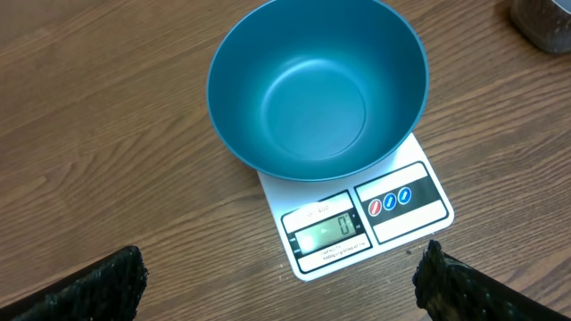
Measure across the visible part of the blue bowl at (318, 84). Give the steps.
Real size ≈ 16.6 cm
Edges: (207, 90), (427, 90)
Size in the image = 427 - 207 = 220 px
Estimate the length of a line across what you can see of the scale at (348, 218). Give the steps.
Real size ≈ 15.3 cm
Edges: (277, 229), (434, 172)
Size in the image = sqrt((434 - 277)^2 + (229 - 172)^2) = 167 px
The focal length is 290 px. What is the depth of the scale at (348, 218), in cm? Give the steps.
Distance from the camera = focal length * real size / size in the image = 290 * 15.3 / 167 = 26.6 cm
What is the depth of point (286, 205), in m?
0.275
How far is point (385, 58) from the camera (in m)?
0.254
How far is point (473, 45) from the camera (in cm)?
32.0
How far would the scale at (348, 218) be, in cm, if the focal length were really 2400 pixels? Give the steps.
Distance from the camera = focal length * real size / size in the image = 2400 * 15.3 / 167 = 219.9 cm
